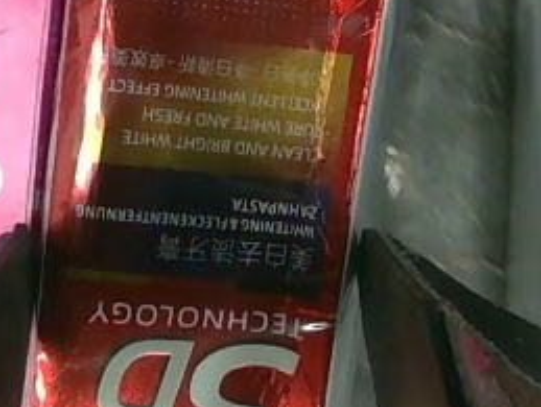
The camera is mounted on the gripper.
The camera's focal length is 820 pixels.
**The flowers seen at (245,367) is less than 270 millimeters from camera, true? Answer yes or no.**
can't see any flowers

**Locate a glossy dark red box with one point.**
(230,55)

